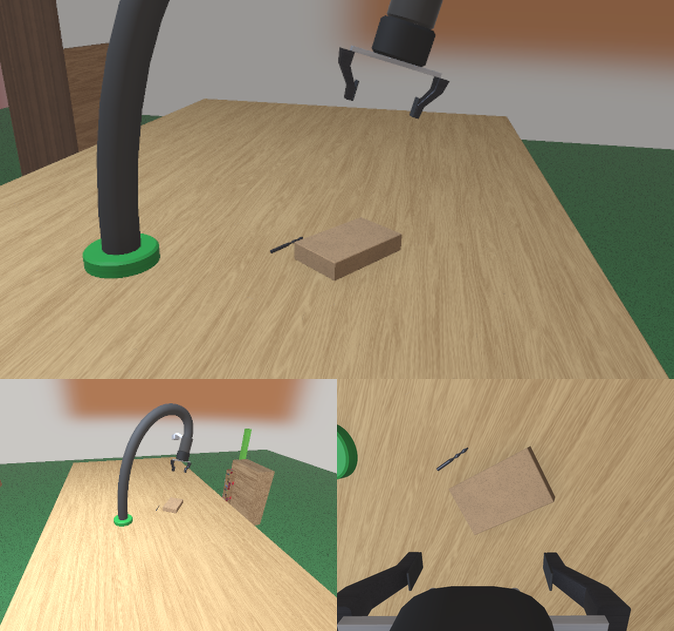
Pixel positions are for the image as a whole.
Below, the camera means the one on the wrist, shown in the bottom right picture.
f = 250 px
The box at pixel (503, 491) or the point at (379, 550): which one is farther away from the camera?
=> It's the point at (379, 550).
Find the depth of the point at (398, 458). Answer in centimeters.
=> That's 38.5 centimeters.
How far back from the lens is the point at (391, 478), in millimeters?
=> 399 millimeters from the camera.
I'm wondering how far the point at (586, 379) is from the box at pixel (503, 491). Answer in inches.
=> It comes to 6.5 inches.
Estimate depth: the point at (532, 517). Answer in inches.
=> It's 14.1 inches away.
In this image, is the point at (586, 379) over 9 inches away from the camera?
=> yes
